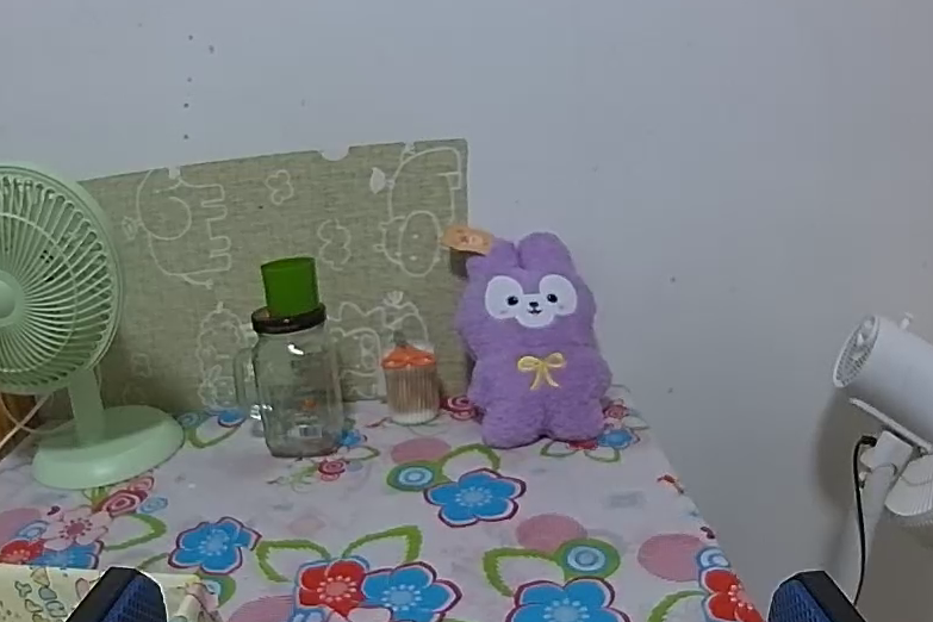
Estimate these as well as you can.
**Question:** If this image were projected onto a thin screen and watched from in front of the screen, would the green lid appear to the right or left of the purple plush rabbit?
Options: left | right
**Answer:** left

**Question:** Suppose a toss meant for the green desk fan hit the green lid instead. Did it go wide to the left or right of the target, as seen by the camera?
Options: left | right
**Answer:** right

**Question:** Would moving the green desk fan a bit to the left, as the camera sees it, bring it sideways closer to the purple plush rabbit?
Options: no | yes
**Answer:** no

